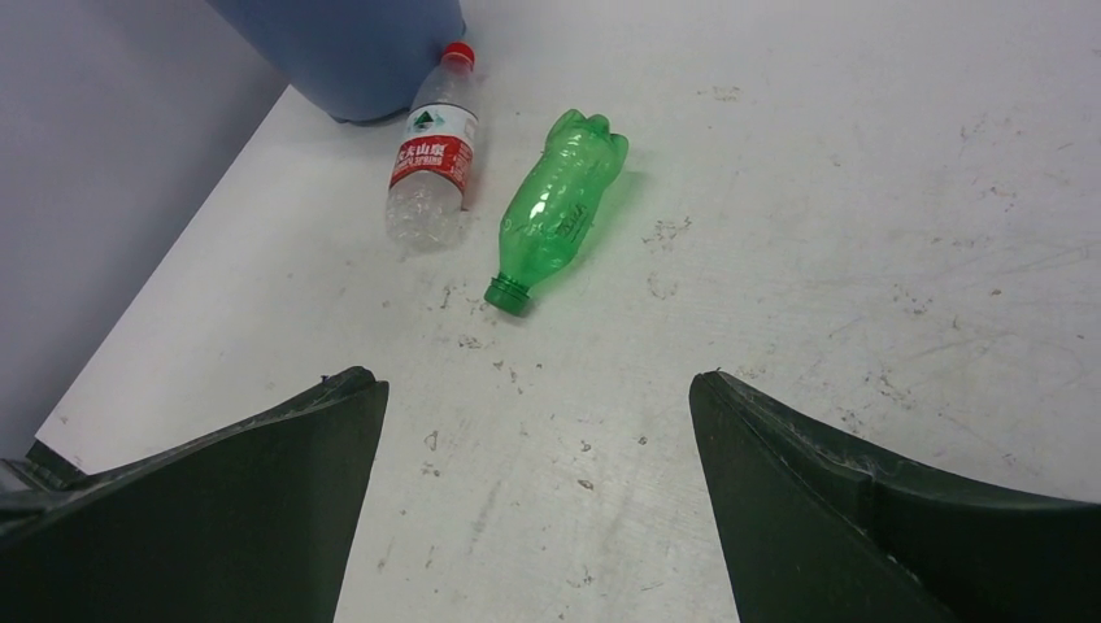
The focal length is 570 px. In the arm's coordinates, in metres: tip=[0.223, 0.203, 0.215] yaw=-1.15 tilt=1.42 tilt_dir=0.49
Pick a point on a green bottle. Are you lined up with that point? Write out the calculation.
Green bottle: at (556, 201)
Spot straight below the gripper: (679, 521)
Offset right in the picture: about -0.054 m
Offset up in the picture: about 0.214 m
Picture right, in the arm's axes = (cos(yaw), sin(yaw)) = (cos(-1.15), sin(-1.15)) = (0.408, -0.913)
Picture up, in the arm's axes = (-sin(yaw), cos(yaw)) = (0.913, 0.408)
Move = offset right * picture right + offset up * picture up = -0.054 * (0.408, -0.913) + 0.214 * (0.913, 0.408) = (0.173, 0.137) m
New position = tip + move = (0.223, 0.203) + (0.173, 0.137) = (0.396, 0.340) m
Length of the move = sqrt(0.173^2 + 0.137^2) = 0.221 m
Lined up (within 0.02 m)? 0.221 >= 0.02, so no
